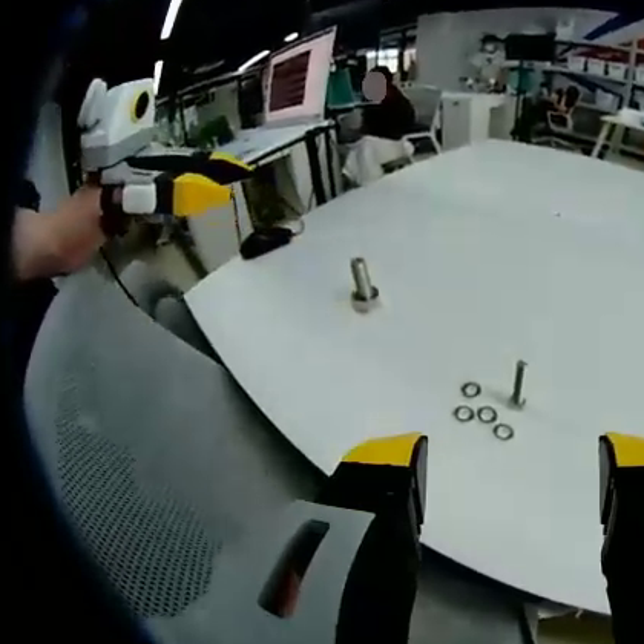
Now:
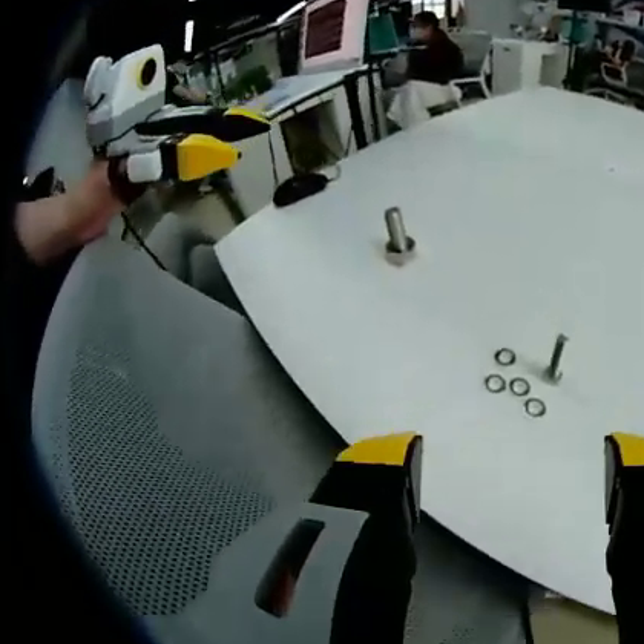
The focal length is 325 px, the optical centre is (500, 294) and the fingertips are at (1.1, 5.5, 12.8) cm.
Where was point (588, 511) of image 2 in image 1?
[568, 521]
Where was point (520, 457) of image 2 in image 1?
[495, 478]
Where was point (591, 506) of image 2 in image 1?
[571, 517]
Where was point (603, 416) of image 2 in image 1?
[569, 433]
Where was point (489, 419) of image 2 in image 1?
[461, 446]
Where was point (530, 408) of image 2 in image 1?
[499, 433]
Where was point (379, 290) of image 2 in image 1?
[347, 336]
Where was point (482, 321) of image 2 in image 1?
[446, 358]
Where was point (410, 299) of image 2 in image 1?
[376, 343]
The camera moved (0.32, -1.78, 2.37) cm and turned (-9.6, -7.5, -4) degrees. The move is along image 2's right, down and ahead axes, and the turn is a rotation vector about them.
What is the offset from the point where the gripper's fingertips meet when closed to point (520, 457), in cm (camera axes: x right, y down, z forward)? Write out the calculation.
In image 1: (495, 478)
Lens distortion: too large to triangulate
Depth by eye ≈ 23.1 cm
Right of the camera ≈ 1.6 cm
Down from the camera ≈ 12.8 cm
Offset = (right, down, depth) - fingertips = (1.6, 12.8, 23.1) - (1.1, 5.5, 12.8) = (0.5, 7.3, 10.3) cm
Between the fingers? no
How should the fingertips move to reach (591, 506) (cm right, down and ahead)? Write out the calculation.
In image 1: (571, 517)
Lens distortion: large, but it has little effect on this depth
Corrected for the turn = (571, 517) rotated by (9.6, 7.5, 4) degrees = (595, 456)
Shift in y = 456 - 506 = -50 px
Pixels from centre = 456 - 294 = 162 px
Depth = (focal length * move down - pixels from centre * move ahead) / shift = (325 * (-1.78) - 162 * 2.37) / (-50) = (-578.5 - 383.94) / (-50) = -962.44 / (-50) = 19.2 cm
Right of the camera ≈ 6.6 cm
Down from the camera ≈ 15.4 cm
Offset = (right, down, depth) - fingertips = (6.6, 15.4, 19.2) - (1.1, 5.5, 12.8) = (5.5, 9.9, 6.4) cm
Between the fingers? no
